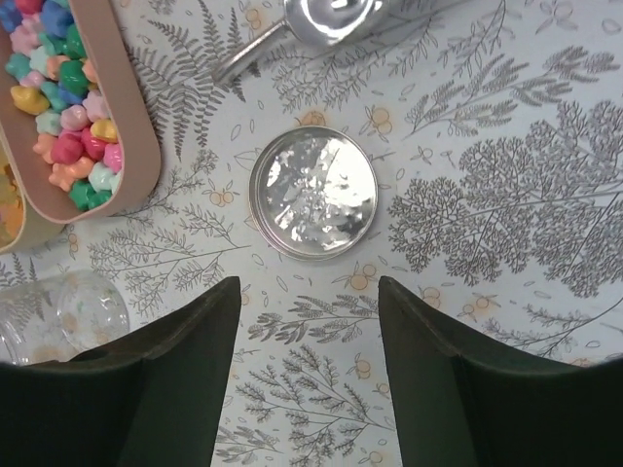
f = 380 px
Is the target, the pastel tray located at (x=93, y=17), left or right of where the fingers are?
left
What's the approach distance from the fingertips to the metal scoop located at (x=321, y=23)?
15.3 cm
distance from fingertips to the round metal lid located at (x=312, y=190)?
11.5 cm
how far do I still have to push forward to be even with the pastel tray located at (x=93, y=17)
19.6 cm
